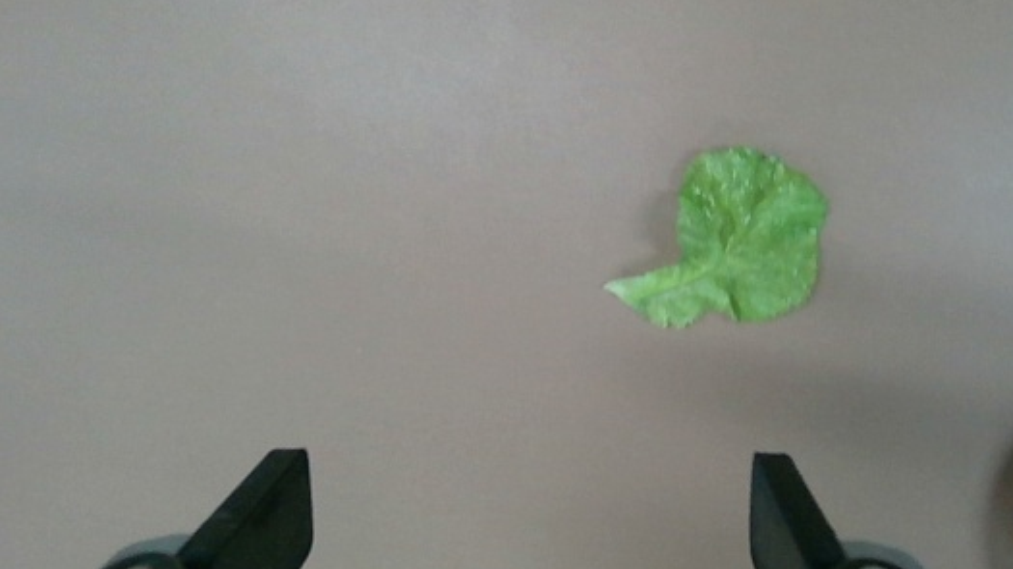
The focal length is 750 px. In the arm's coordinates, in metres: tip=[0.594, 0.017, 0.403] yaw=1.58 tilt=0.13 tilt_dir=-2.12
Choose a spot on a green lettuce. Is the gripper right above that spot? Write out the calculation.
Green lettuce: at (753, 215)
Going straight down, the gripper lands at: (622, 282)
Offset right in the image ≈ 0.097 m
Offset up in the image ≈ 0.050 m
Image right, in the arm's axes = (cos(yaw), sin(yaw)) = (cos(1.58), sin(1.58)) = (-0.009, 1.000)
Image up, in the arm's axes = (-sin(yaw), cos(yaw)) = (-1.000, -0.009)
Move = offset right × image right + offset up × image up = 0.097 × (-0.009, 1.000) + 0.050 × (-1.000, -0.009) = (-0.051, 0.097) m
Goal = tip + move = (0.594, 0.017) + (-0.051, 0.097) = (0.543, 0.114) m
Distance to move = √((-0.051)² + 0.097²) = 0.110 m
Lined up (within 0.02 m)? 0.110 ≥ 0.02, so no
